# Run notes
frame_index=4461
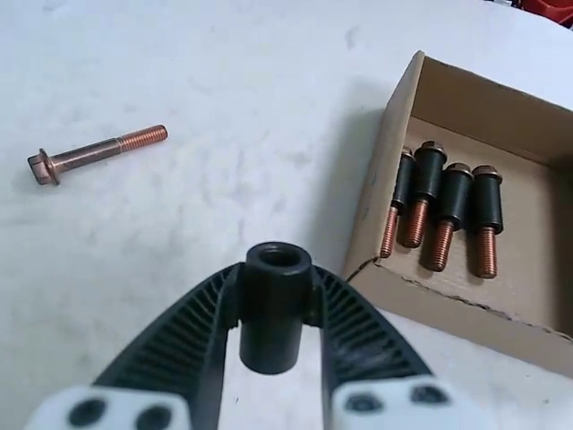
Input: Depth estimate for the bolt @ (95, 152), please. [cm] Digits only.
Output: 22.5
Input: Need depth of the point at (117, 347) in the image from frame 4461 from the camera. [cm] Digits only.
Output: 18.7
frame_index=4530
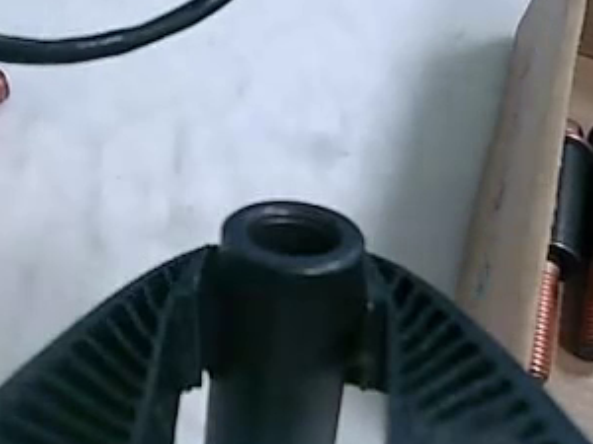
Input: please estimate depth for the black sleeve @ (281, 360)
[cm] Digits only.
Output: 12.4
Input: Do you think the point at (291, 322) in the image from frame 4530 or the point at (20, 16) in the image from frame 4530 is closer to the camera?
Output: point at (291, 322) in the image from frame 4530
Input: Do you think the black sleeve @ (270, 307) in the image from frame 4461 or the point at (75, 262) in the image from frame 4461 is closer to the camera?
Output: black sleeve @ (270, 307) in the image from frame 4461
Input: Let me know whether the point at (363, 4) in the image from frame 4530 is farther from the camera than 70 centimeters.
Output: Nope
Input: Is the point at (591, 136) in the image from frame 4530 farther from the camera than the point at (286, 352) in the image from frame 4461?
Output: Yep
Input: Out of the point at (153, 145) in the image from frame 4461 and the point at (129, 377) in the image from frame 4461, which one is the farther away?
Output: point at (153, 145) in the image from frame 4461
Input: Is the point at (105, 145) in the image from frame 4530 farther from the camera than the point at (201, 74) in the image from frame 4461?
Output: Nope
